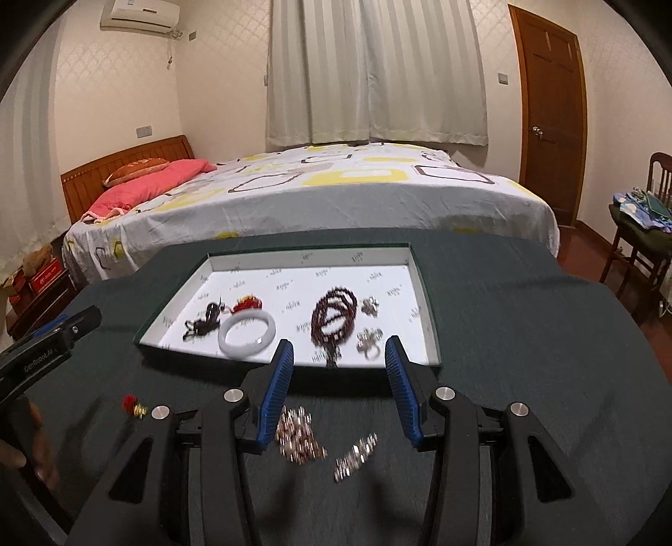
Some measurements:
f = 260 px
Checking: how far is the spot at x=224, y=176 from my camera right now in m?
1.038
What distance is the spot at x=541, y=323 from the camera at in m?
0.237
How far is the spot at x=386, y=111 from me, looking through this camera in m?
1.489
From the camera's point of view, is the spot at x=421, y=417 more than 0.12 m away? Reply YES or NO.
NO
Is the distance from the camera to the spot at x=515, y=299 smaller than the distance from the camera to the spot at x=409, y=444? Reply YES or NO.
NO
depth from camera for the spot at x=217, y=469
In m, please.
0.045
